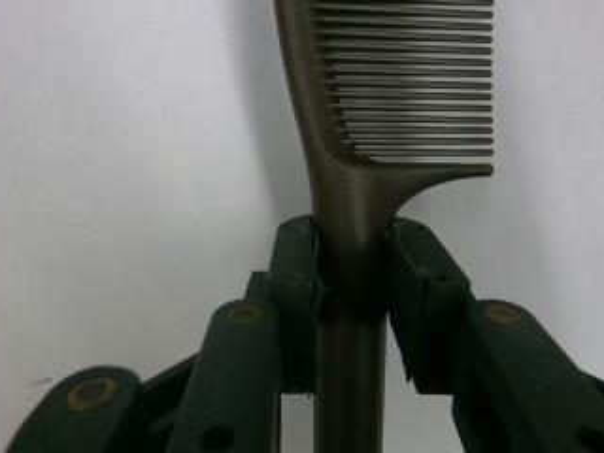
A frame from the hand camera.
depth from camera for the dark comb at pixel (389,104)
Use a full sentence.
The photo places the dark comb at pixel (389,104) at a depth of 8.7 centimetres.
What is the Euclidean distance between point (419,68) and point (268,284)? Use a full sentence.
Point (268,284) lies at a distance from point (419,68) of about 5.6 centimetres.
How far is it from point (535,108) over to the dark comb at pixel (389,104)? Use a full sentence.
The 3D distance between point (535,108) and the dark comb at pixel (389,104) comes to 6.5 centimetres.
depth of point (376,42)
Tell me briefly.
From the lens, point (376,42) is about 8.6 centimetres away.
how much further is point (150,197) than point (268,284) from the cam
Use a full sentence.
The camera's distance to point (150,197) is greater than its distance to point (268,284) by 4.4 centimetres.
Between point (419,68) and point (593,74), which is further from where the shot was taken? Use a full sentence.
Measured from the camera, the farther of point (593,74) and point (419,68) is point (593,74).
